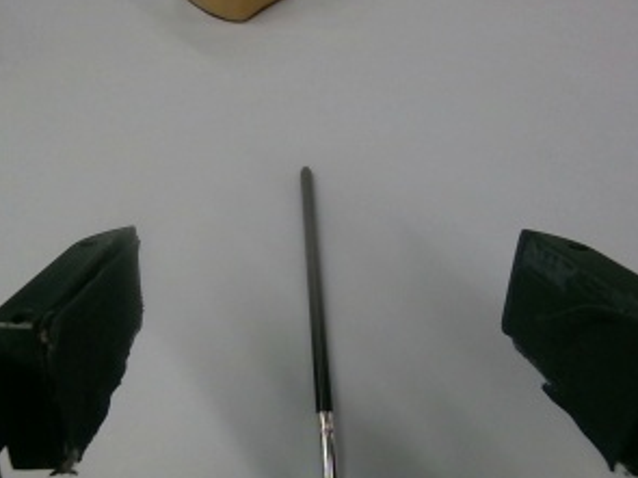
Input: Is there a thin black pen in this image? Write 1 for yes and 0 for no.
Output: 1
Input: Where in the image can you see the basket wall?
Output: No basket wall in view, so I can't say.
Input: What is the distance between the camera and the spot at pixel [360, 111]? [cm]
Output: 25.3 centimeters.
